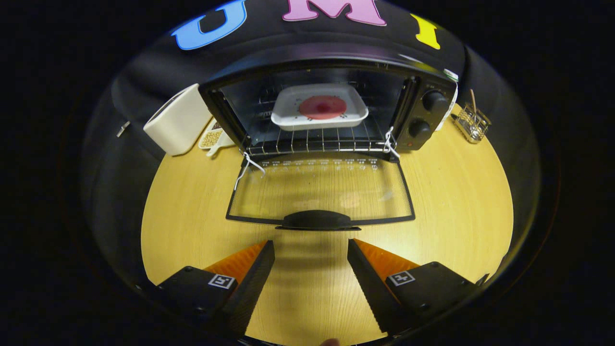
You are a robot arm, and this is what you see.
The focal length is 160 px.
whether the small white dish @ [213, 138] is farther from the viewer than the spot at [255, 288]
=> yep
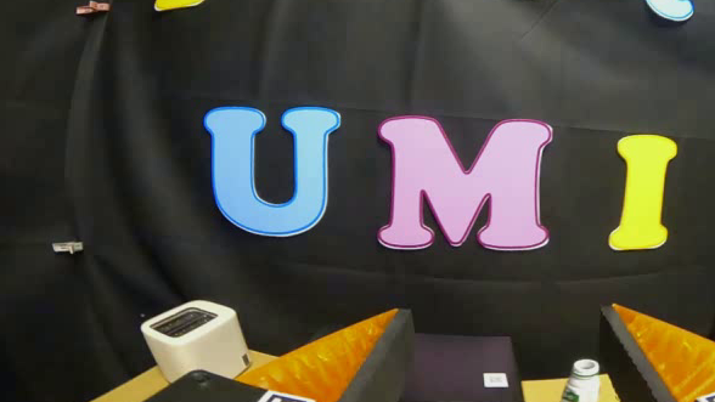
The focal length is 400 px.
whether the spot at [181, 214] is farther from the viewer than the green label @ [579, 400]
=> yep
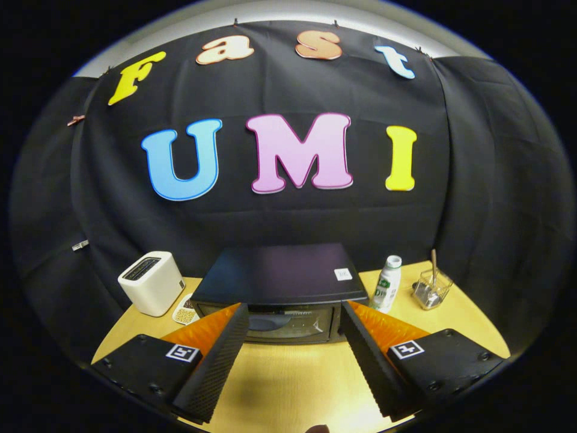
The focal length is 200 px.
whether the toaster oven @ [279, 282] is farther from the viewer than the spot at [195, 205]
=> nope
